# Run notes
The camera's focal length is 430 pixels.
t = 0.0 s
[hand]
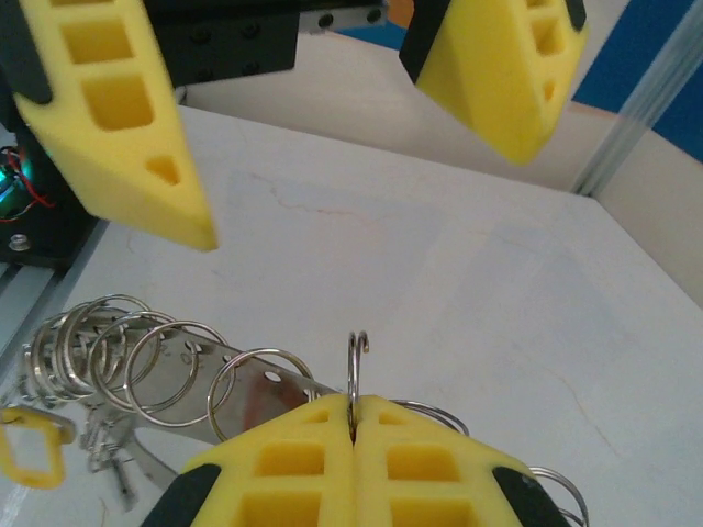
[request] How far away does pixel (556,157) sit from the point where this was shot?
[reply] 0.775 m, roughly.
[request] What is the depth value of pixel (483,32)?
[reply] That's 0.124 m.
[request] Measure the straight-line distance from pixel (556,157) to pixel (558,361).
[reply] I get 0.501 m.
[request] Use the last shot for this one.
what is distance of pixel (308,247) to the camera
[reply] Pixel (308,247) sits about 0.428 m away.
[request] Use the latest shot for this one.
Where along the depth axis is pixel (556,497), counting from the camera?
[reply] I'd estimate 0.294 m.
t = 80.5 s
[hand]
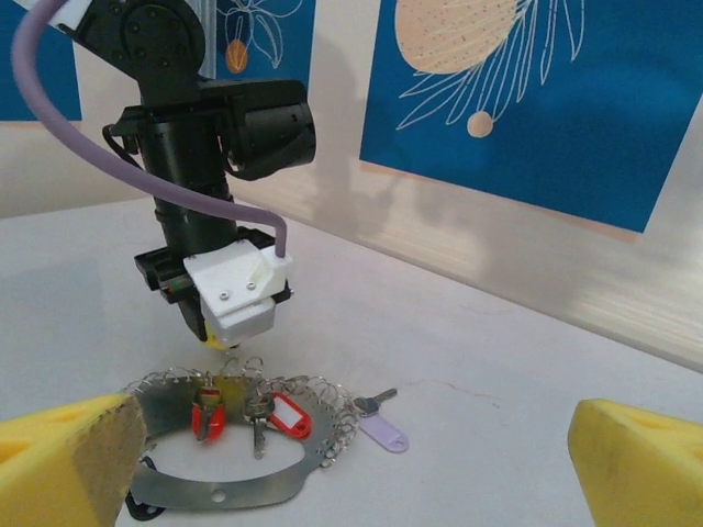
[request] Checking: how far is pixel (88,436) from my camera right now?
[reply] 0.077 m.
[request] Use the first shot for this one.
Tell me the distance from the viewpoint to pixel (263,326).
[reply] Roughly 0.337 m from the viewpoint.
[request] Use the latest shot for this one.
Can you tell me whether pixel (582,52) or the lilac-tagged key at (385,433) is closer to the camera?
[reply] Looks like the lilac-tagged key at (385,433).
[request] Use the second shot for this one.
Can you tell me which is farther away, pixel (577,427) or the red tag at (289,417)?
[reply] The red tag at (289,417) is further away.
